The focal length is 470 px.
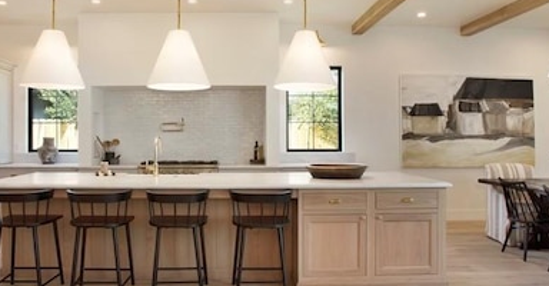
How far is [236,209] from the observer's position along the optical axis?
3.87 meters

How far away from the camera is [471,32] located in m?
7.01

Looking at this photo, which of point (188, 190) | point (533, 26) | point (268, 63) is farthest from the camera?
point (533, 26)

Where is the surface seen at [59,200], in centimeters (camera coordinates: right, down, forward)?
(-185, 50, 396)

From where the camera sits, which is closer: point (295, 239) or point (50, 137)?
point (295, 239)

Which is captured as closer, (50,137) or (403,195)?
(403,195)

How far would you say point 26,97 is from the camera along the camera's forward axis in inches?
258

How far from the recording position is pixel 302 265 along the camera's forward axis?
3.84 meters

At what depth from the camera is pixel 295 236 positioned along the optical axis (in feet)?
13.0

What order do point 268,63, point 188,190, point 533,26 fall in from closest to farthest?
point 188,190 → point 268,63 → point 533,26

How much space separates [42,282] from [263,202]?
2006 mm

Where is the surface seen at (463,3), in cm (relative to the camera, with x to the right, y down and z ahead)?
(233, -173, 596)

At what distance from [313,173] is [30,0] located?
3920 millimetres

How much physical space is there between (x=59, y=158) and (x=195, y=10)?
9.32 ft

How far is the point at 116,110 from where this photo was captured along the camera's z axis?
21.6 feet

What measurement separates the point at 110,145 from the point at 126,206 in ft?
9.47

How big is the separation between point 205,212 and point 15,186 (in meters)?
1.52

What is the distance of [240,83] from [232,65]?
0.89ft

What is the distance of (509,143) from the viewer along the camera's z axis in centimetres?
745

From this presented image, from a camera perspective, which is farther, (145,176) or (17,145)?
(17,145)

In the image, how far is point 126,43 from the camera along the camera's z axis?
6091mm

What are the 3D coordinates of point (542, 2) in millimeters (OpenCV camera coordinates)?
(3005, -1597, 5498)

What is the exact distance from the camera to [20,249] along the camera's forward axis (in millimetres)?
3988
